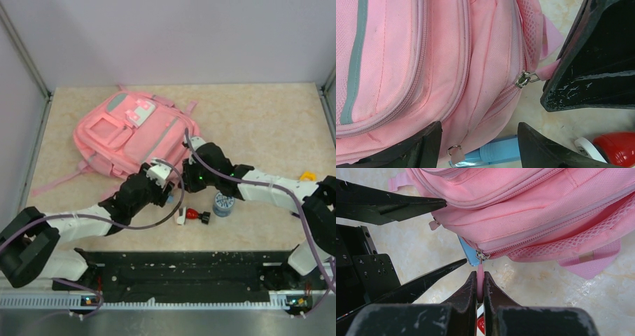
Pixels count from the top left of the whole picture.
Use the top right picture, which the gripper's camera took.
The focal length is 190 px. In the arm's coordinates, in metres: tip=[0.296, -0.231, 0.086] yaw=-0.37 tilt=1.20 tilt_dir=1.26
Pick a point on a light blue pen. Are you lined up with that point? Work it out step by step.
Light blue pen: pixel (492, 152)
Going straight down, the gripper lands at: (477, 127)
Gap right in the image ≈ 0.006 m
Gap up in the image ≈ -0.016 m
Image right, in the arm's axes = (cos(yaw), sin(yaw)) = (cos(-0.37), sin(-0.37)) = (0.932, -0.362)
Image up, in the arm's axes = (-sin(yaw), cos(yaw)) = (0.362, 0.932)
Move = gap right × image right + gap up × image up = 0.006 × (0.932, -0.362) + (-0.016) × (0.362, 0.932) = (0.000, -0.017) m
Target = tip + move = (0.296, -0.231) + (0.000, -0.017) = (0.296, -0.248) m
Distance to move = √(0.000² + (-0.017)²) = 0.017 m
Lined up (within 0.02 m)? 0.017 < 0.02, so yes
